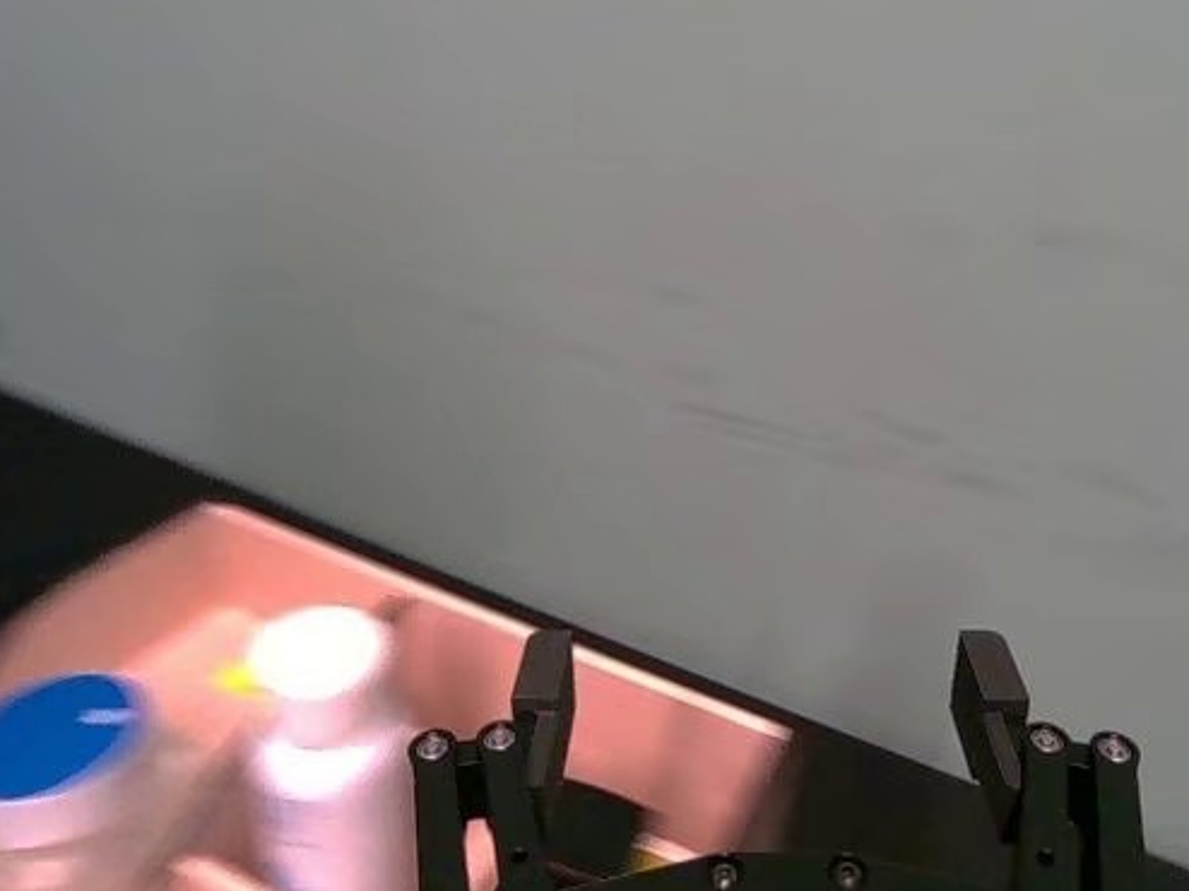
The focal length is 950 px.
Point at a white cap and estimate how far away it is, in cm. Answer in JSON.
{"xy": [323, 661], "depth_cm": 27.2}
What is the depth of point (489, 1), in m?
0.457
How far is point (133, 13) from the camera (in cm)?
55.3
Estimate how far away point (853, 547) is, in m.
0.485
